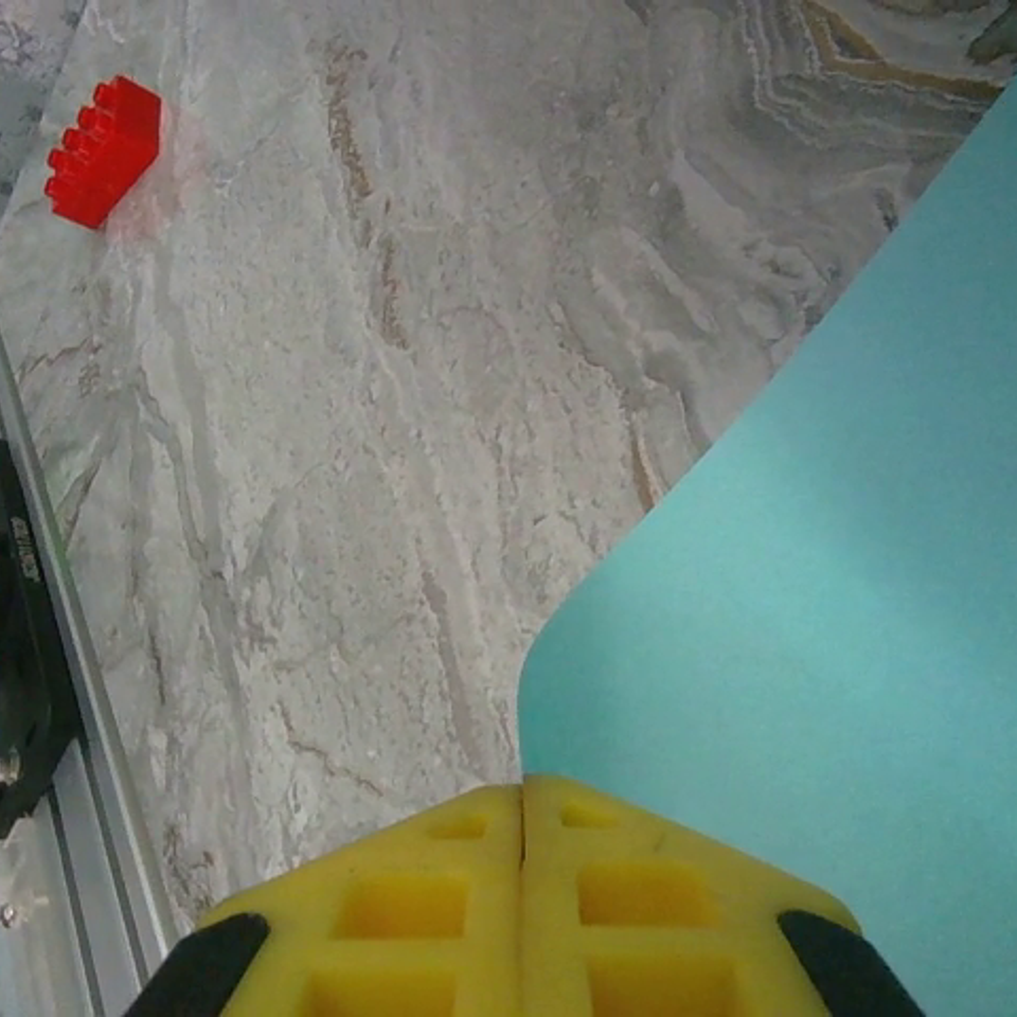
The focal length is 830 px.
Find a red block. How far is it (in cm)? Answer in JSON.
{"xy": [102, 157], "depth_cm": 34.5}
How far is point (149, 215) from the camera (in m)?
0.34
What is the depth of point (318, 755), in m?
0.20
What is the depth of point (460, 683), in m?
0.17
